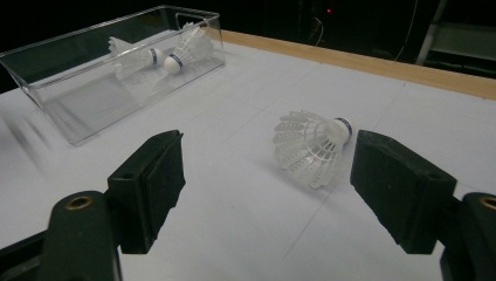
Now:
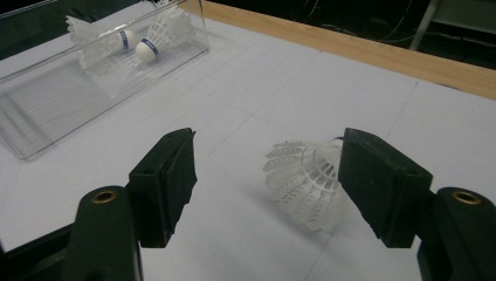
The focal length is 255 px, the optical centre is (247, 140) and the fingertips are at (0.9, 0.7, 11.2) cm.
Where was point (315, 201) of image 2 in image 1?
[316, 169]
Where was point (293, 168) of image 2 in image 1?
[297, 142]
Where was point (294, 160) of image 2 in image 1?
[298, 136]
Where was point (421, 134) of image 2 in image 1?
[408, 121]
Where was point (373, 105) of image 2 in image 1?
[366, 101]
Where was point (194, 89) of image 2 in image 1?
[213, 93]
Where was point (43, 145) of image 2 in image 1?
[88, 134]
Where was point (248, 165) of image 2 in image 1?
[259, 145]
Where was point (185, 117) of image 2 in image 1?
[206, 113]
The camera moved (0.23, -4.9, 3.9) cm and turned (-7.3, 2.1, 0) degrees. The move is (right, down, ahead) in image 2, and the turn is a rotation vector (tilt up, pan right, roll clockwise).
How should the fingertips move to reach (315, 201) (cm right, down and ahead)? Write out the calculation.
Same point in image 1: (316, 169)
Lens distortion: small
Without the rotation = (316, 169) rotated by (7.3, -2.1, 0) degrees = (306, 136)
Shift in y = 136 - 201 = -65 px
Pixels from centre = 136 - 140 = -4 px
Depth = (focal length * move down - pixels from centre * move ahead) / shift = (255 * (-4.9) - (-4) * 3.9) / (-65) = (-1249.5 - (-15.6)) / (-65) = -1233.9 / (-65) = 19.0 cm
Right of the camera = (x - centre x) * depth / focal length = (315 - 247) * 19.0 / 255 = 5.1 cm
Down from the camera = (y - centre y) * depth / focal length = (201 - 140) * 19.0 / 255 = 4.5 cm
From the fingertips = (right, down, depth) - fingertips = (5.1, 4.5, 19.0) - (0.9, 0.7, 11.2) = (4.2, 3.8, 7.8) cm
Between the fingers? no
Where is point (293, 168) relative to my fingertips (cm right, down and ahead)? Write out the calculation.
Same point in image 1: (297, 142)
Lens distortion: small
Without the rotation = (297, 142) rotated by (7.3, -2.1, 0) degrees = (288, 109)
Shift in y = 109 - 168 = -59 px
Pixels from centre = 109 - 140 = -31 px
Depth = (focal length * move down - pixels from centre * move ahead) / shift = (255 * (-4.9) - (-31) * 3.9) / (-59) = (-1249.5 - (-120.9)) / (-59) = -1128.6 / (-59) = 19.1 cm
Right of the camera = (x - centre x) * depth / focal length = (293 - 247) * 19.1 / 255 = 3.4 cm
Down from the camera = (y - centre y) * depth / focal length = (168 - 140) * 19.1 / 255 = 2.1 cm
From the fingertips = (right, down, depth) - fingertips = (3.4, 2.1, 19.1) - (0.9, 0.7, 11.2) = (2.5, 1.4, 7.9) cm
Between the fingers? no
